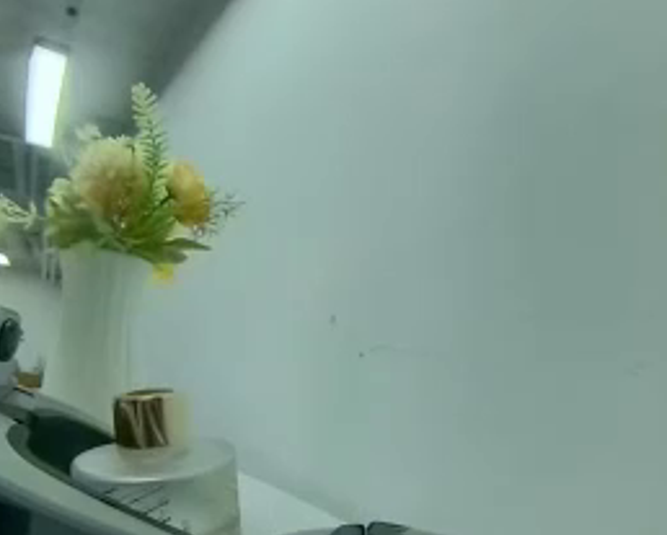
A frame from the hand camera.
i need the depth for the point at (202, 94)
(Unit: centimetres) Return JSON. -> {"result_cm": 110.6}
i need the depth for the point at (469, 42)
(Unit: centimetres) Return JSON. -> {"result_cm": 36.7}
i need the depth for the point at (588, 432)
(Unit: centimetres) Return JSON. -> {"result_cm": 20.2}
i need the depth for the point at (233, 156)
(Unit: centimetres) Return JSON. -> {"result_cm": 78.8}
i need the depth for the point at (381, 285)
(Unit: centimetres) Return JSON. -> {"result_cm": 38.9}
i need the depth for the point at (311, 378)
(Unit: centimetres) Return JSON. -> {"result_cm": 44.6}
